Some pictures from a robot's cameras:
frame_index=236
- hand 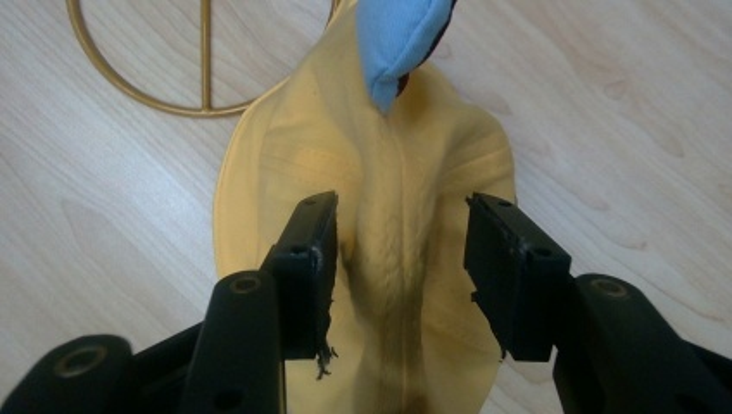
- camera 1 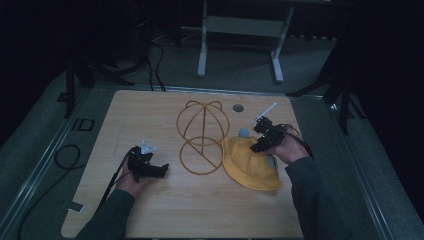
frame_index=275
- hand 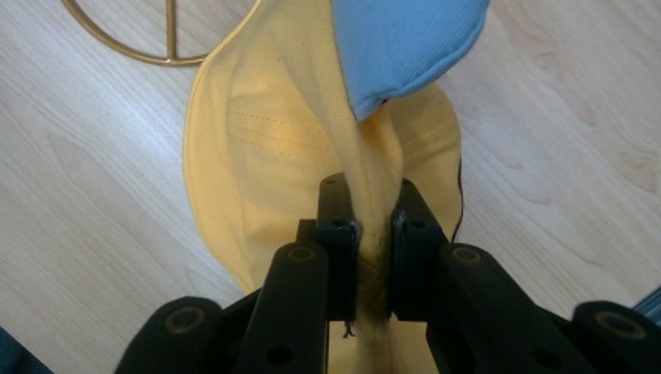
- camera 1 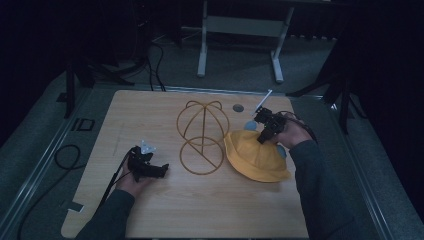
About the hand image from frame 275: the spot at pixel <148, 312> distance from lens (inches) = 9.6
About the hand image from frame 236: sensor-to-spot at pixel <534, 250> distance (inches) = 2.9
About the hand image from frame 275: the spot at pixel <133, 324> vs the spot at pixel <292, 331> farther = spot at pixel <133, 324>
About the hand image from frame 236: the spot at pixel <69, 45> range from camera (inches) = 8.6
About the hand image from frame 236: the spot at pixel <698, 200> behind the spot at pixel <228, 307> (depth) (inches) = 6.6
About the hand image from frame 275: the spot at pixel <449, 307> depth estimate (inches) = 2.6
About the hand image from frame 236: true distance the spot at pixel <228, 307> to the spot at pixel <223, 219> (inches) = 6.5
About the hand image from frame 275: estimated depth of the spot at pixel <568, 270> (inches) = 9.8
